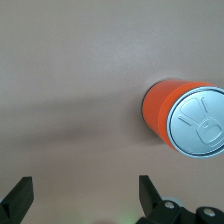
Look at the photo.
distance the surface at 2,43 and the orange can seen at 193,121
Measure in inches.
22.9 inches

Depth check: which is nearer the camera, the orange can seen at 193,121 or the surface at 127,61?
The orange can seen at 193,121

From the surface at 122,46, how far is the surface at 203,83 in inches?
10.4 inches

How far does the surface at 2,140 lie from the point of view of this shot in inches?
23.5 inches

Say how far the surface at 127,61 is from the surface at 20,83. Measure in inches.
13.8 inches

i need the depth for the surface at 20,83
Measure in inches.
22.1 inches

